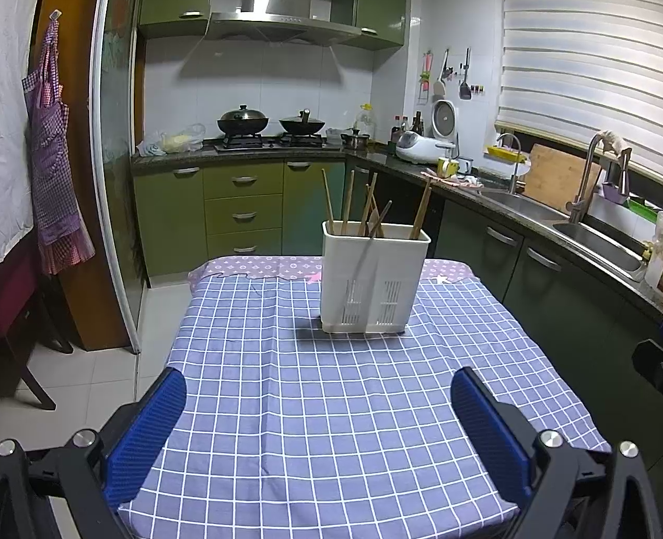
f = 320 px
Tell me if the spot at pixel [406, 245] is nearer to the camera than 30cm. (yes/no) no
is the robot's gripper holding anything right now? no, there's nothing between its two fingers.
please estimate depth for the white utensil holder @ [374, 284]
Round it. Tell me briefly. Depth: 45cm.
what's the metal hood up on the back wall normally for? sucking up cooking smoke and steam
Tell me the distance from the viewpoint to the purple-blue checked tablecloth @ [348, 409]. Round it. Tell me briefly. 36cm or so.
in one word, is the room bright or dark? bright
From where the camera sits, does the spot at pixel [472, 232] lie nearer than the spot at pixel [290, 112]? (yes/no) yes
